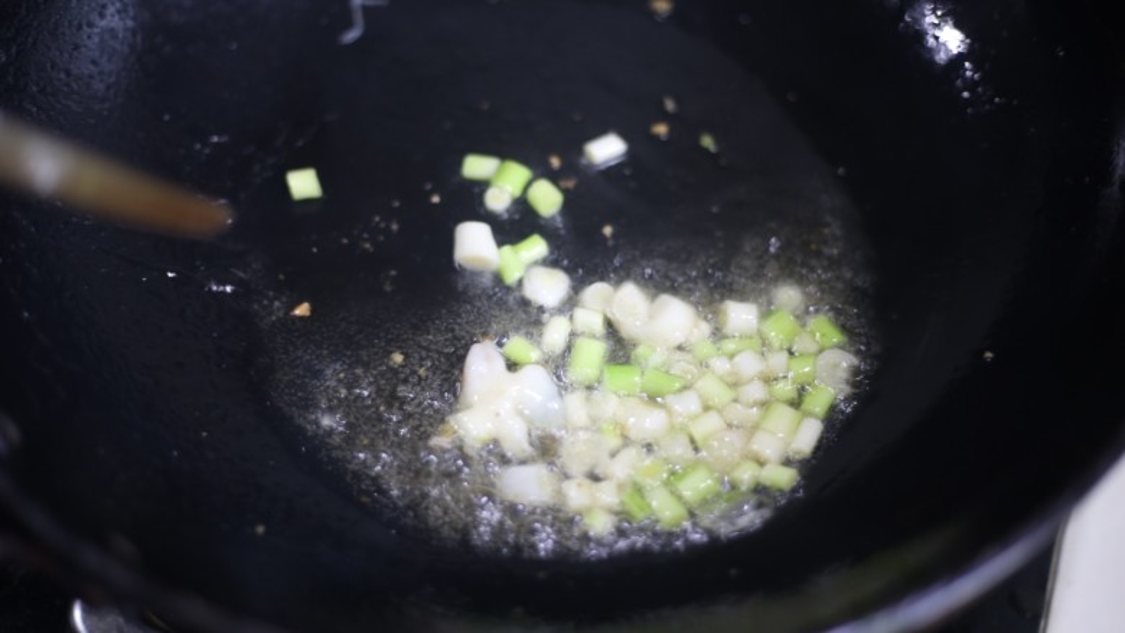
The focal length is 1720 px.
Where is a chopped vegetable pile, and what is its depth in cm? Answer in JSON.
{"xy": [649, 400], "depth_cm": 42.9}
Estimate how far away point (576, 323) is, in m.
0.440
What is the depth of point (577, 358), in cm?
43.3
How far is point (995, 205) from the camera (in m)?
0.456
